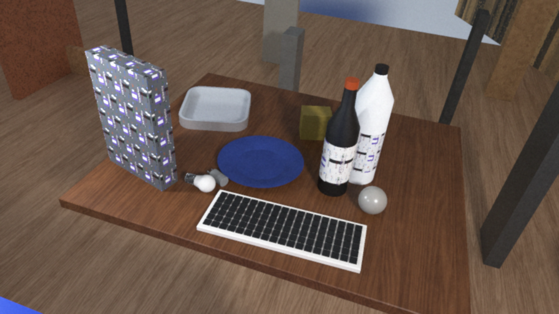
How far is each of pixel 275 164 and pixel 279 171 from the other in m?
0.03

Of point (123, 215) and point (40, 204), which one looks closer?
point (123, 215)

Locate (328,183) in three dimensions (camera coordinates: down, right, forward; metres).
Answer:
(0.065, 0.119, 0.983)

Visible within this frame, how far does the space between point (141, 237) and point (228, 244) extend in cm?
132.4

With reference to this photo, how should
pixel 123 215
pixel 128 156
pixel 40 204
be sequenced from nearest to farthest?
1. pixel 123 215
2. pixel 128 156
3. pixel 40 204

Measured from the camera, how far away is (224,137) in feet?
3.87

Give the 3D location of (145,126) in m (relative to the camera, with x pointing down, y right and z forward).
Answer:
(-0.066, -0.293, 0.882)

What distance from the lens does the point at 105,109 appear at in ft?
3.11

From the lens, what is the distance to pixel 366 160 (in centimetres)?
100.2

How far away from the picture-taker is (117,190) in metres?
0.97

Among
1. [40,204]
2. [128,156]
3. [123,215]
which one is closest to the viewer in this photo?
[123,215]

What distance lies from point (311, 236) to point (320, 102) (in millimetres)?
638

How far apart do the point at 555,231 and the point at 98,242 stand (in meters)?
2.46

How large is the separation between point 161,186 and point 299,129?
1.526 feet

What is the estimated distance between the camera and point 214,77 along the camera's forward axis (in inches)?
58.63

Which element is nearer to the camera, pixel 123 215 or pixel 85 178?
pixel 123 215

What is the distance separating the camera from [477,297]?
1.88 meters

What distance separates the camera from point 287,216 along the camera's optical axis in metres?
0.92

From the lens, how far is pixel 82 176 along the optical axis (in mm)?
2363

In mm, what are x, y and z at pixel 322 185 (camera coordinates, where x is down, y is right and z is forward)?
(70, 106, 1001)

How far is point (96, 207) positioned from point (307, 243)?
48.6 cm

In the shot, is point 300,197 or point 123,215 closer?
point 123,215

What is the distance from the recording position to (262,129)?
1230 millimetres
